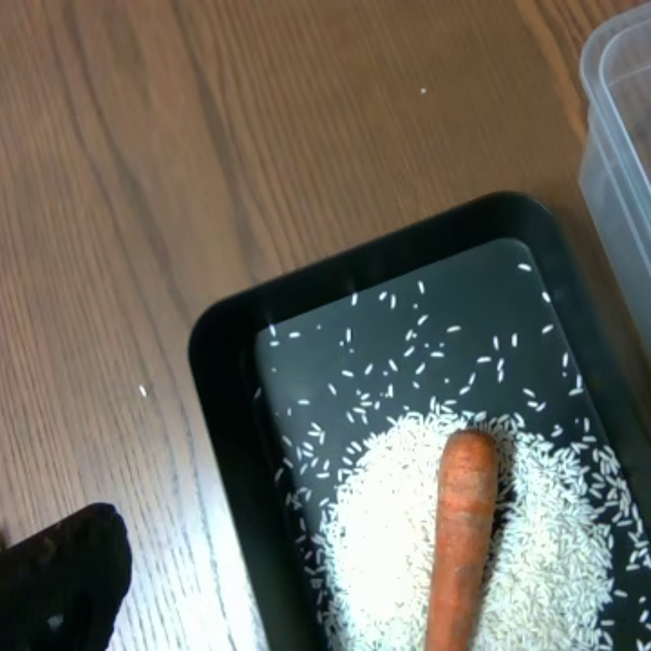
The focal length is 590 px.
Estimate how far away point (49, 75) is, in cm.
37.5
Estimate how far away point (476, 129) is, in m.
0.32
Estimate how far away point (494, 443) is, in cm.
29.4
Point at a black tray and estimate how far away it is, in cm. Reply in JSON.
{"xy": [460, 252], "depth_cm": 31.0}
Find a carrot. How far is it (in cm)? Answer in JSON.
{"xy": [469, 471], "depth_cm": 26.6}
